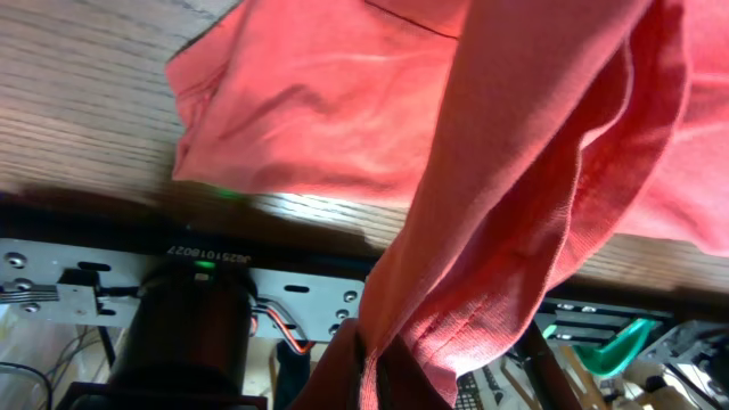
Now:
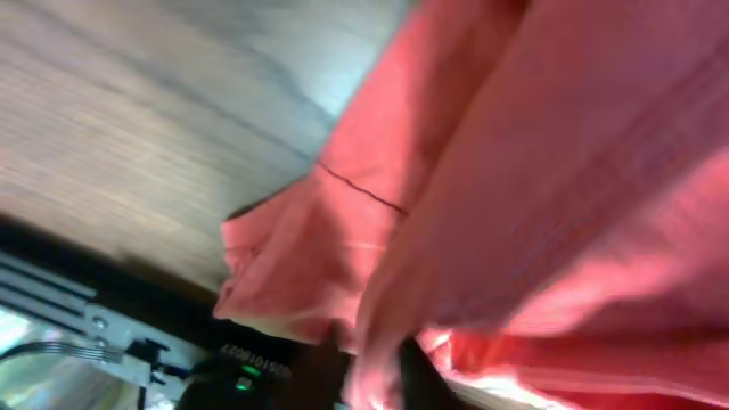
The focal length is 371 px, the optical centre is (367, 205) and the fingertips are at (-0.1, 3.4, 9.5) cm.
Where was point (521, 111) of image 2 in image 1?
out of view
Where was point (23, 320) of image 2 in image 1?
out of view
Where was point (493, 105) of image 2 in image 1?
out of view
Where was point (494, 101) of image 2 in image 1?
out of view
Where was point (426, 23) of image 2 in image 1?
out of view
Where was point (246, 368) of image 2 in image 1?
[199, 263]
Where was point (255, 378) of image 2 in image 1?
[211, 271]
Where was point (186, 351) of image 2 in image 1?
[129, 265]
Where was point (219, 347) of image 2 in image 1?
[165, 251]
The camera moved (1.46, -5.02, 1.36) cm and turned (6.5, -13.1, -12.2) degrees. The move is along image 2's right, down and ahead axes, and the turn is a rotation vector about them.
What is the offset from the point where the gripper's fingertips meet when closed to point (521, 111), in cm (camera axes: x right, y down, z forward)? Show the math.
Match in image 1: out of view, so can't triangulate
Depth ≈ 12.7 cm
Right of the camera = (x - centre x) · depth / focal length = (521 - 367) · 12.7 / 371 = 5.3 cm
Down from the camera = (y - centre y) · depth / focal length = (111 - 205) · 12.7 / 371 = -3.2 cm
Offset = (right, down, depth) - fingertips = (5.3, -3.2, 12.7) - (-0.1, 3.4, 9.5) = (5.4, -6.6, 3.2) cm
If I closed now, would that point be between the fingertips? no
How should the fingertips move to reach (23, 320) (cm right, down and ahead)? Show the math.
Match in image 1: out of view, so can't triangulate
Depth ≈ 23.7 cm
Right of the camera ≈ -22.2 cm
Down from the camera ≈ 7.4 cm
Offset = (right, down, depth) - fingertips = (-22.2, 7.4, 23.7) - (-0.1, 3.4, 9.5) = (-22.1, 4.0, 14.2) cm
If I closed now, would that point be between the fingertips? no
